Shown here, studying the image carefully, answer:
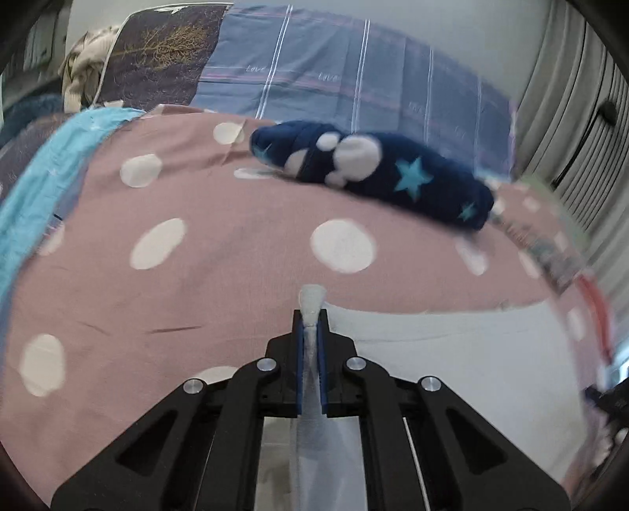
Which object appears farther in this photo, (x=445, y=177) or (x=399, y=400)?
(x=445, y=177)

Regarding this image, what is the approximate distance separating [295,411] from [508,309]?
30.3 centimetres

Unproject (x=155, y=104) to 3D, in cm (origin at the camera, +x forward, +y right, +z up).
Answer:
(56.2, -51.9, 50.2)

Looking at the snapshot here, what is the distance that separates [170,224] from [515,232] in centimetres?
60.1

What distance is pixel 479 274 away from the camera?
255 millimetres

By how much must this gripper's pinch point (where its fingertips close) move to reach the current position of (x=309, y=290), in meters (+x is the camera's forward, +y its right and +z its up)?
(0.051, -0.001, 0.009)

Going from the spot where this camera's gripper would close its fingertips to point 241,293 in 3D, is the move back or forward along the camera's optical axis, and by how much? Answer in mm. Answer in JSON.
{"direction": "forward", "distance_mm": 55}

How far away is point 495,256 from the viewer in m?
0.299

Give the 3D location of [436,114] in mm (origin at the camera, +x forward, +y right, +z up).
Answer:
(751, 500, 565)

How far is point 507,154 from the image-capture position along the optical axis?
2.799ft

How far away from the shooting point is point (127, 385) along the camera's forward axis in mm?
118

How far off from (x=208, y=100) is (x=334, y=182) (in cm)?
60.6

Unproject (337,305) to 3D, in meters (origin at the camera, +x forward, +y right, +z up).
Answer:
(0.190, 0.021, -0.040)

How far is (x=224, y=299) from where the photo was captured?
179 mm

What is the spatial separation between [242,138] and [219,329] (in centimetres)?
39.4

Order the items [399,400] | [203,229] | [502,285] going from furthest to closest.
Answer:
[502,285], [203,229], [399,400]

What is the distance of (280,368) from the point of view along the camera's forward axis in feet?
0.253

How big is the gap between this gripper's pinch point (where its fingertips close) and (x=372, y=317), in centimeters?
7.3

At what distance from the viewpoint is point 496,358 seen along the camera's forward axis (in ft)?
0.559

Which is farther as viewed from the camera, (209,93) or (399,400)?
(209,93)

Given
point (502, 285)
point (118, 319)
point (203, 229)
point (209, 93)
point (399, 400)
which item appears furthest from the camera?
point (209, 93)

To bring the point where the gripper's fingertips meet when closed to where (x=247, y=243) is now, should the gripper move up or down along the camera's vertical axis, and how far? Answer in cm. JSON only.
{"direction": "up", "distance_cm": 4.6}

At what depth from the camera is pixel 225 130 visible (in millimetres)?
417

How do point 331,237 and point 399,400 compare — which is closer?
point 399,400

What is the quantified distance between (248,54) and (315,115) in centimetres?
34.5

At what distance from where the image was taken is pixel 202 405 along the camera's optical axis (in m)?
0.058

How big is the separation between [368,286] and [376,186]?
0.511ft
